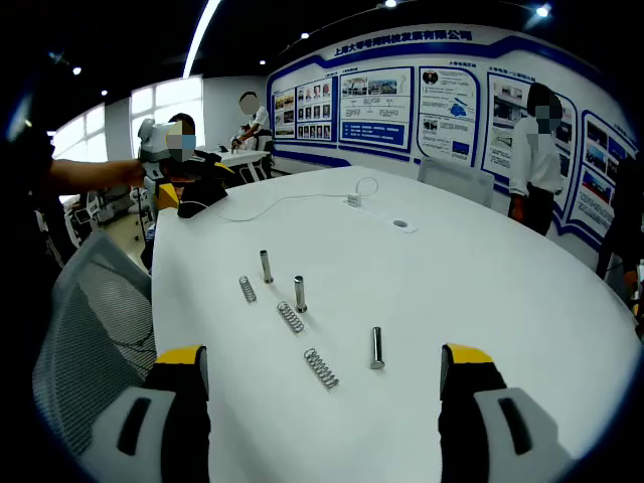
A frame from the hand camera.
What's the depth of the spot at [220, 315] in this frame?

The depth is 0.28 meters.

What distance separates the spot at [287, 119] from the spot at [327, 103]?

The distance is about 1.28 meters.

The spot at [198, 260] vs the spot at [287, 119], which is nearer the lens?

I'd say the spot at [198, 260].

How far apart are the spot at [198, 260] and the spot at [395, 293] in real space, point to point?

That's roughly 0.39 meters.

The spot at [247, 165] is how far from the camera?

Estimated at 2.26 meters.

